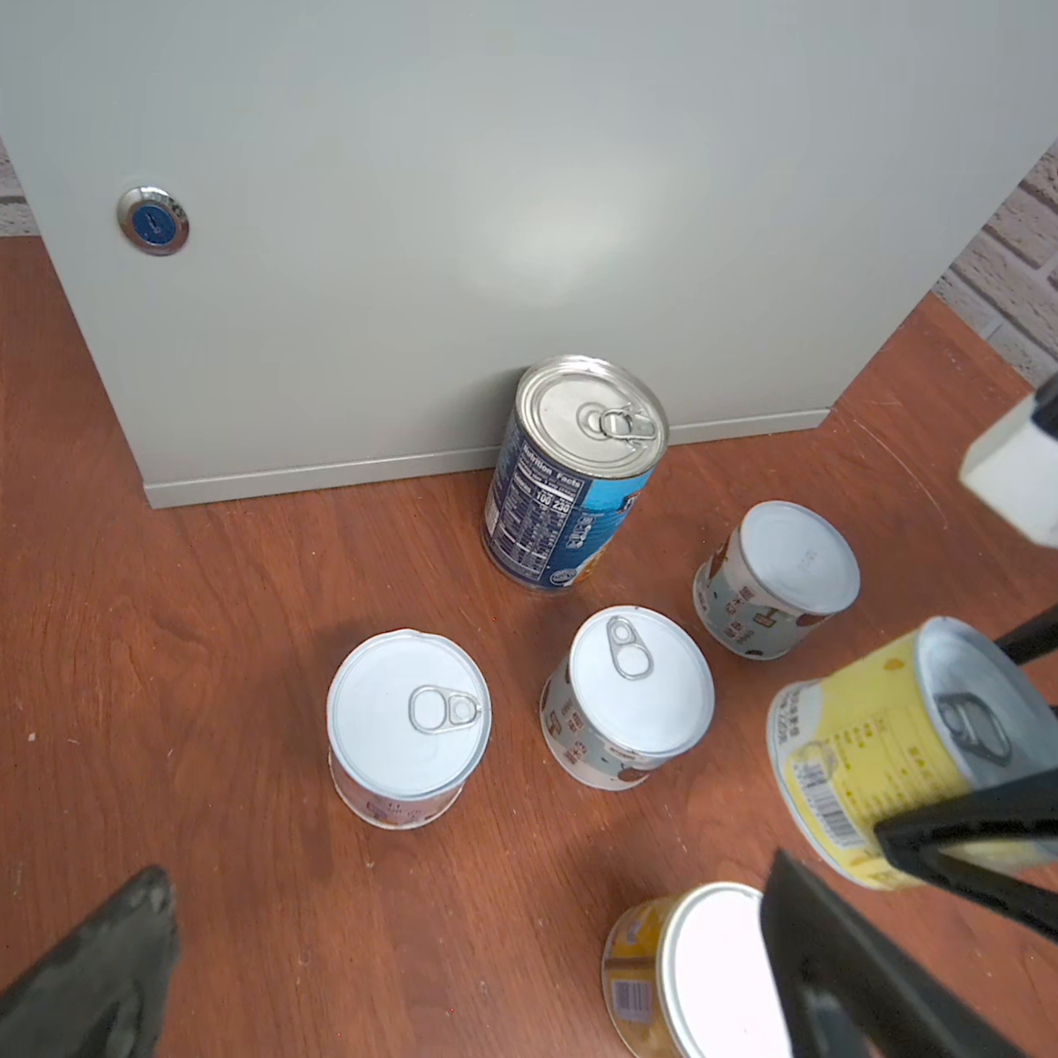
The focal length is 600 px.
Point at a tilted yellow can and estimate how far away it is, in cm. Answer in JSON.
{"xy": [876, 761], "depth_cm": 19.5}
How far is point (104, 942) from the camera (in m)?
0.076
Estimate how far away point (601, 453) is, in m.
0.312
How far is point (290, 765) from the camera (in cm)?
31.0
